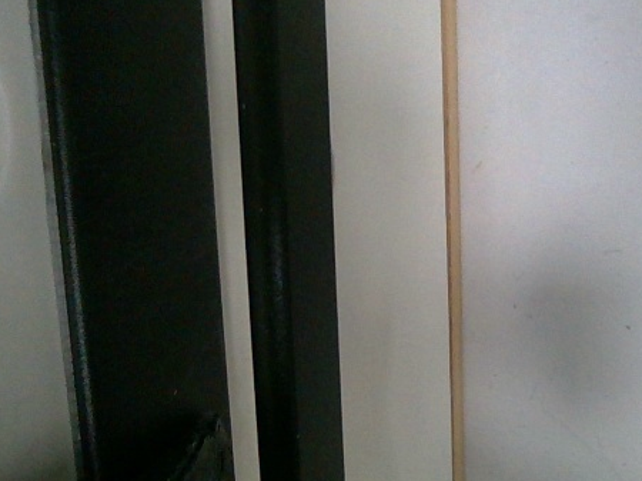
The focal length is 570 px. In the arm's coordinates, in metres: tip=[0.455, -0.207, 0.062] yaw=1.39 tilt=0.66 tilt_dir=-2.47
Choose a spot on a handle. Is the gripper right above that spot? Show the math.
Handle: at (288, 297)
Where the gripper would land: (582, 320)
Gap right in the picture ≈ -0.012 m
Gap up in the picture ≈ 0.022 m
Picture right, in the arm's axes = (cos(yaw), sin(yaw)) = (cos(1.39), sin(1.39)) = (0.180, 0.984)
Picture up, in the arm's axes = (-sin(yaw), cos(yaw)) = (-0.984, 0.180)
Move = gap right · picture right + gap up · picture up = -0.012 · (0.180, 0.984) + 0.022 · (-0.984, 0.180) = (-0.024, -0.008) m
Goal = tip + move = (0.455, -0.207) + (-0.024, -0.008) = (0.431, -0.215) m
Length of the move = √((-0.024)² + (-0.008)²) = 0.025 m
Lined up (within 0.02 m)? 0.025 ≥ 0.02, so no
